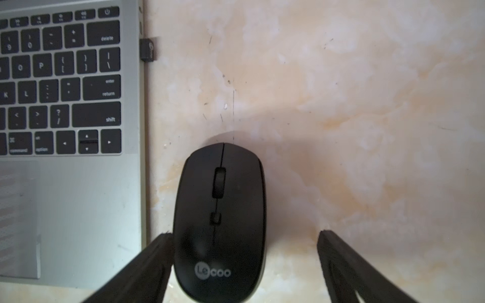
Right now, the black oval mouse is 0.8 in from the gripper tips.
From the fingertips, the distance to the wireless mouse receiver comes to 5.7 in.
